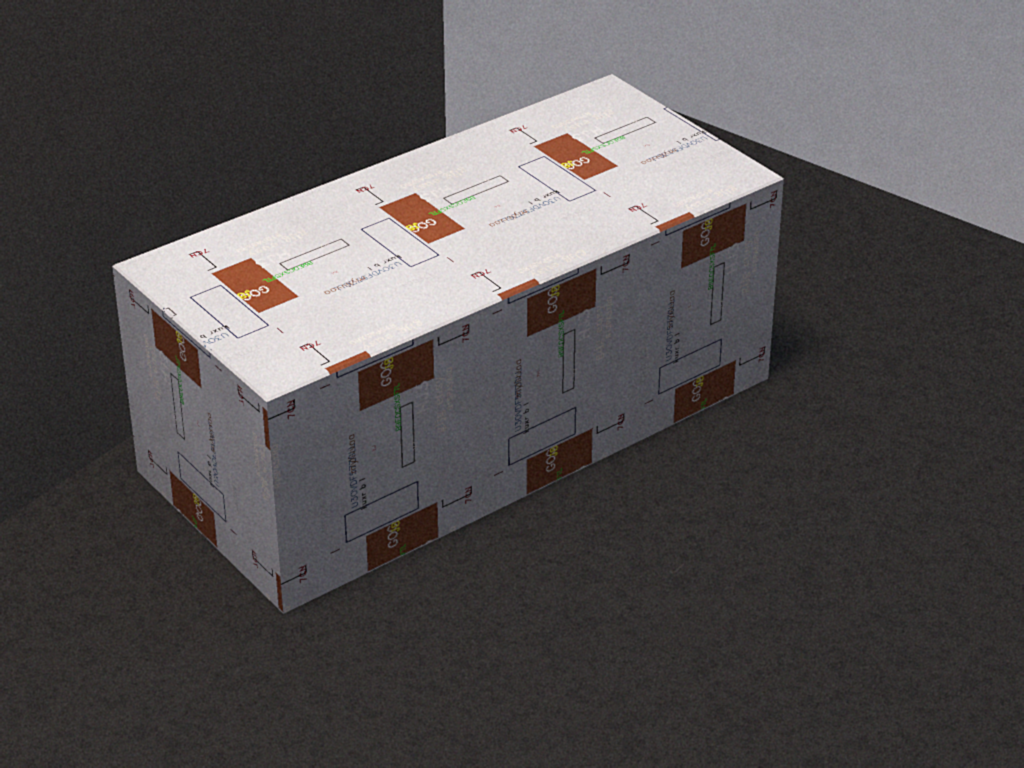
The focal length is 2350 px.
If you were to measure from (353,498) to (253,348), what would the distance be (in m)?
0.07

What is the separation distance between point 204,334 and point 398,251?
82mm

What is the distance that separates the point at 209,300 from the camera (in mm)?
820

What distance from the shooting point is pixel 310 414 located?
78.9 cm

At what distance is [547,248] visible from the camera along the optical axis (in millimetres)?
846

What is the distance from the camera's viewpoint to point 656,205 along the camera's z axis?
87.0 centimetres

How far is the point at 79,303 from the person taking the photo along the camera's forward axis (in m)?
1.06

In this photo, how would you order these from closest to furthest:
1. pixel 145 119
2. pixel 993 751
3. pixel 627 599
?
pixel 993 751, pixel 627 599, pixel 145 119

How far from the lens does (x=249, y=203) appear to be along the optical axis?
113.5cm

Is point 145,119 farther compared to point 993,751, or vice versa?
point 145,119

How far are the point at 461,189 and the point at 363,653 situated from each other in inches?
7.14

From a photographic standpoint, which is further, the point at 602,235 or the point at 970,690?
the point at 602,235

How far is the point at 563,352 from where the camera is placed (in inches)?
33.66

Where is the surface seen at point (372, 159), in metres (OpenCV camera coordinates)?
(-0.071, -0.115, 1.201)

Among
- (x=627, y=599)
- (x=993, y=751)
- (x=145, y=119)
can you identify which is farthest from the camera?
(x=145, y=119)

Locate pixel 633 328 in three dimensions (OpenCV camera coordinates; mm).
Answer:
(45, -21, 873)

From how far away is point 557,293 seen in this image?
2.747ft

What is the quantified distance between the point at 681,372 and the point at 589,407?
4.6 centimetres

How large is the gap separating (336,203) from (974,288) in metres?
0.29

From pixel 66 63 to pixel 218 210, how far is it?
13.9 cm

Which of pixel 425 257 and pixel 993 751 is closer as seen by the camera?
pixel 993 751

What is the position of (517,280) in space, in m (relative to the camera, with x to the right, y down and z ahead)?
(0.002, -0.037, 0.830)

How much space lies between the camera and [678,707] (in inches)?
31.17
